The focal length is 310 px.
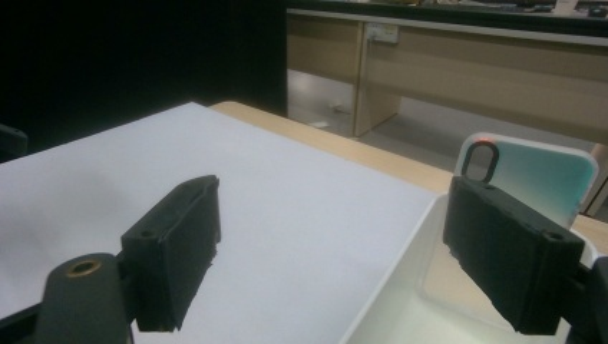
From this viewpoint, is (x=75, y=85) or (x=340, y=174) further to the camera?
(x=75, y=85)

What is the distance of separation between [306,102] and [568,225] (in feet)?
7.729

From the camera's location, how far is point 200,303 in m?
0.270

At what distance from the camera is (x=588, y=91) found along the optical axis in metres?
1.213

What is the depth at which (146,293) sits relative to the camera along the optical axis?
65 mm

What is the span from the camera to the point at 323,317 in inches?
10.17

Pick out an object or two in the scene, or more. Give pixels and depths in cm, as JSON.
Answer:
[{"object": "phone case", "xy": [534, 175], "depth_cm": 20.0}]

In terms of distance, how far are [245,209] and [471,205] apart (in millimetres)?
314

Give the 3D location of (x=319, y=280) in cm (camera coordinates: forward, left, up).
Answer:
(29.0, -1.4, -10.0)

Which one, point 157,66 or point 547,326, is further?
point 157,66

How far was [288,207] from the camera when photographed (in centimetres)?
38.1

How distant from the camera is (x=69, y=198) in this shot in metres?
0.393

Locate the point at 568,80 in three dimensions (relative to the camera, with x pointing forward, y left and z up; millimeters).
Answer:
(1233, -1055, 364)

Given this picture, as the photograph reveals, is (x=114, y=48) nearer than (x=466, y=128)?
Yes

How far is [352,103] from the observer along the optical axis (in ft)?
6.145

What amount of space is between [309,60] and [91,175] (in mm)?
1685

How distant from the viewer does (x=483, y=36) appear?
1.331 metres

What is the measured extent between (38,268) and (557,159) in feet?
1.449
